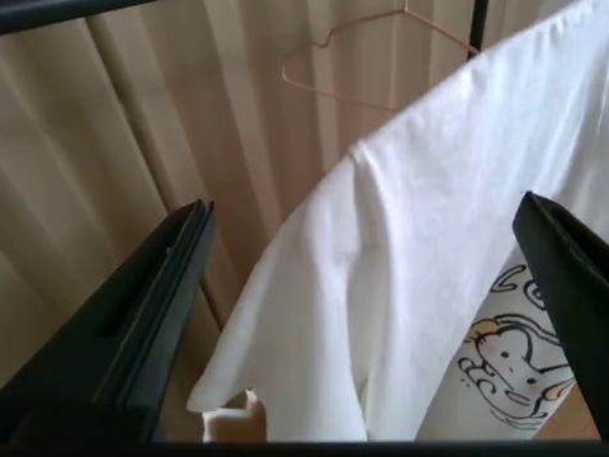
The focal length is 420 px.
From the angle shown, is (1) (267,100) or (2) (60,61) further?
(1) (267,100)

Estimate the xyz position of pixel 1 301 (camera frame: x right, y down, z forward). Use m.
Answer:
(-0.509, 0.123, 0.726)

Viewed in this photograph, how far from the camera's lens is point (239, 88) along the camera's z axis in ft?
2.556

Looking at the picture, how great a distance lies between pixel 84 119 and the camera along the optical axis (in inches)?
26.34

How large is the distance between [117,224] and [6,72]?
11.75 inches

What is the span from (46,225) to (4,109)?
200 mm

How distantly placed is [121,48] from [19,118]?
17.7cm

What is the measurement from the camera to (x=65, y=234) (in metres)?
0.744

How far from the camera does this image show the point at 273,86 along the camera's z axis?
81.5 centimetres

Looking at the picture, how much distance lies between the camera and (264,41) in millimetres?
751

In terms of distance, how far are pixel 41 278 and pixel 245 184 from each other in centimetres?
41.3

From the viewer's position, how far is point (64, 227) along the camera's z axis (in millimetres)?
738

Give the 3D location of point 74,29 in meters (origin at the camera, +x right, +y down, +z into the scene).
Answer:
(-0.316, -0.275, 0.586)

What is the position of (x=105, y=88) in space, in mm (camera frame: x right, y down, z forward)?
(-308, -219, 659)

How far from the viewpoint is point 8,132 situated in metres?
0.622

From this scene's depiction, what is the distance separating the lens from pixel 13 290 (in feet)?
2.388

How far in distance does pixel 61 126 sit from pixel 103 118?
0.198 ft

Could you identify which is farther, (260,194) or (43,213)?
(260,194)

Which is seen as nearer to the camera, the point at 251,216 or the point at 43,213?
the point at 43,213

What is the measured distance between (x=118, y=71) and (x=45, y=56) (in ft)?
0.313

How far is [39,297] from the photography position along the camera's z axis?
2.498 feet
